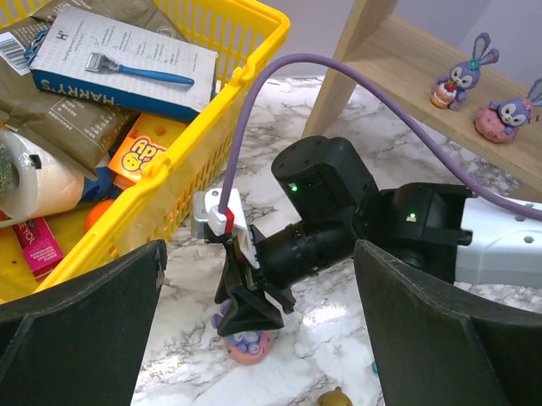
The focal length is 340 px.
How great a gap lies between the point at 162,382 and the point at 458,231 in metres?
0.37

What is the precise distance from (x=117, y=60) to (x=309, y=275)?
331mm

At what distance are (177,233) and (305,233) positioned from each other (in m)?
0.26

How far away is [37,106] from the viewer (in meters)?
0.37

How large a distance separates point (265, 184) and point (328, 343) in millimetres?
278

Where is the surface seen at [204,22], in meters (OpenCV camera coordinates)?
(-0.096, -0.261, 0.486)

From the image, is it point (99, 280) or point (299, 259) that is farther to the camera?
point (299, 259)

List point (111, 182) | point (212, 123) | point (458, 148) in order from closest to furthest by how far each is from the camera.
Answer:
1. point (212, 123)
2. point (111, 182)
3. point (458, 148)

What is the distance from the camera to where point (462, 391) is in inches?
2.63

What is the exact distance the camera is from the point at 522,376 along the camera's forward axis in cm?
5.3

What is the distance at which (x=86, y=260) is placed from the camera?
0.23 meters

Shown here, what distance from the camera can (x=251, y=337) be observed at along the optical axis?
0.42 metres

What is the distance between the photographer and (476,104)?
0.47 metres

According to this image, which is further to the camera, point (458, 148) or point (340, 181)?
point (458, 148)

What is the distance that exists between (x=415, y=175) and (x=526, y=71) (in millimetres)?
352

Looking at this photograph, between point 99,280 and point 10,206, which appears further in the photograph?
point 10,206

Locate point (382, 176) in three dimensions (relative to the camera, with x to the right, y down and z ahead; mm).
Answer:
(220, -53, 659)

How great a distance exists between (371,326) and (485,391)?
0.06m

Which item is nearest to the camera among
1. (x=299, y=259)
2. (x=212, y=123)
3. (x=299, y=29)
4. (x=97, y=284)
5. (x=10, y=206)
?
(x=97, y=284)

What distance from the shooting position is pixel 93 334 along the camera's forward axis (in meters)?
0.09

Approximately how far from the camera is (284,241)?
325 millimetres

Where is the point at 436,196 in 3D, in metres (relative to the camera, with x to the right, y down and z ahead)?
(0.134, -0.005, 0.271)

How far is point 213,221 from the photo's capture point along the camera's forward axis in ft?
0.92
